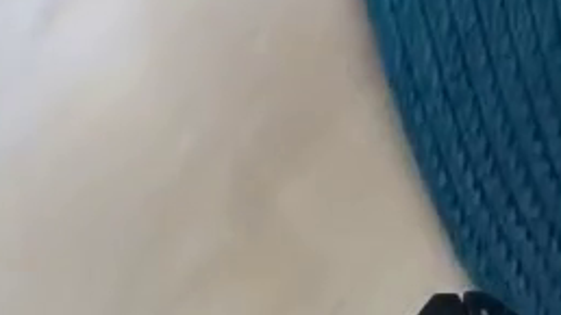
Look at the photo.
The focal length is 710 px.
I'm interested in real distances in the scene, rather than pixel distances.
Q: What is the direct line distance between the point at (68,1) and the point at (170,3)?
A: 1.6 cm
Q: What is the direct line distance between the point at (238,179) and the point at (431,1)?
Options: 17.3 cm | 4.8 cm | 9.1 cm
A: 4.8 cm
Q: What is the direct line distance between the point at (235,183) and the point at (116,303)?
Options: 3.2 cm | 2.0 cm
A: 3.2 cm
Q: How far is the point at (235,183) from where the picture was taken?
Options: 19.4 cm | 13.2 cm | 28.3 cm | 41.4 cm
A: 13.2 cm
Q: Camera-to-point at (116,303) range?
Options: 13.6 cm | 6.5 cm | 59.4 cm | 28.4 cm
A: 13.6 cm
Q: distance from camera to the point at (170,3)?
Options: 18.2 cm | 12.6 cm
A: 12.6 cm
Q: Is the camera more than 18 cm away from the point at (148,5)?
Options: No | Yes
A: No
